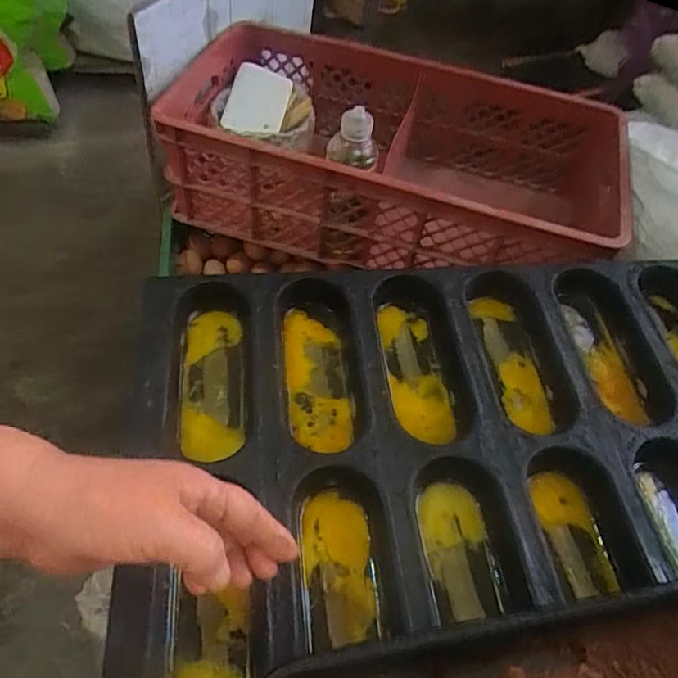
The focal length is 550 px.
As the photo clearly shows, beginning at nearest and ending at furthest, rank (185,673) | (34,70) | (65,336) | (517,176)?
(185,673), (517,176), (65,336), (34,70)

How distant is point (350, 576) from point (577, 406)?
0.249 meters

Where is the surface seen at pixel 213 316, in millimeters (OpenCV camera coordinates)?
(-126, -23, 555)

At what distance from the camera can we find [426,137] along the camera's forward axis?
1.011 metres

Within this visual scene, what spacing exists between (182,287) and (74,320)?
1.018 metres

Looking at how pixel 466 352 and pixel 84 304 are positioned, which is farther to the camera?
pixel 84 304

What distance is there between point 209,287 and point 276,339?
0.288ft

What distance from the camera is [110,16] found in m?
1.480

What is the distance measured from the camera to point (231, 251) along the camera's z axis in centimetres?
93.7

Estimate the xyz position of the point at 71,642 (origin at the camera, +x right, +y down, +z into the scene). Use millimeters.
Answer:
(-503, 571, 1043)

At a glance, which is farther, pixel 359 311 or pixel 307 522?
pixel 359 311

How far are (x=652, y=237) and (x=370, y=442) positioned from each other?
551mm

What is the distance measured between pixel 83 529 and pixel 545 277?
1.611 ft

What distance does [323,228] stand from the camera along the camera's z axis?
0.835 meters

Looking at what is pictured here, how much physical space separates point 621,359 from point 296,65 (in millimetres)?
790

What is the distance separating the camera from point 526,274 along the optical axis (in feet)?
1.967

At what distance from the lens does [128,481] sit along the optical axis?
26.8cm

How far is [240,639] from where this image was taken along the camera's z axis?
15.45 inches

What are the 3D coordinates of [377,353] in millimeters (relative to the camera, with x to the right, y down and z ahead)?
(35, 13, 505)

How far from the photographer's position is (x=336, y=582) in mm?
423

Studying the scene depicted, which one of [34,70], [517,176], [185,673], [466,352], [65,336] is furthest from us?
[34,70]

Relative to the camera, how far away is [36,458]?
0.856 feet

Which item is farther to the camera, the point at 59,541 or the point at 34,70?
the point at 34,70
